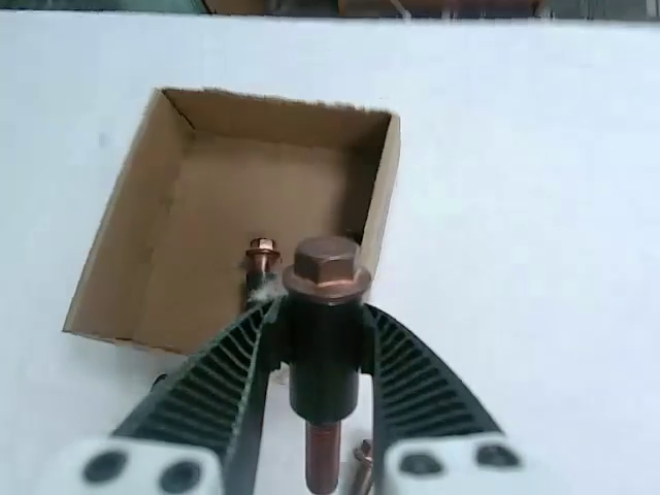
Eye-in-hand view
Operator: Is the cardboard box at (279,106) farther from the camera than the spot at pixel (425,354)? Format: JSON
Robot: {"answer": true}
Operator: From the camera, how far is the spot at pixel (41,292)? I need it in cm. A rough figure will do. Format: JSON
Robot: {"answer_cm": 32}
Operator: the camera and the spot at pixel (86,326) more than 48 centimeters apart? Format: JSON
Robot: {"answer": false}
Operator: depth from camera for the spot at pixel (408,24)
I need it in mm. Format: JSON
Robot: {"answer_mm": 352}
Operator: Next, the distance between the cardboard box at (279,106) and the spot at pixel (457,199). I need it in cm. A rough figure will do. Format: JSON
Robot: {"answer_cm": 12}
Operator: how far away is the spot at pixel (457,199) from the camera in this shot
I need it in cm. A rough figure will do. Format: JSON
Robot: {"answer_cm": 29}
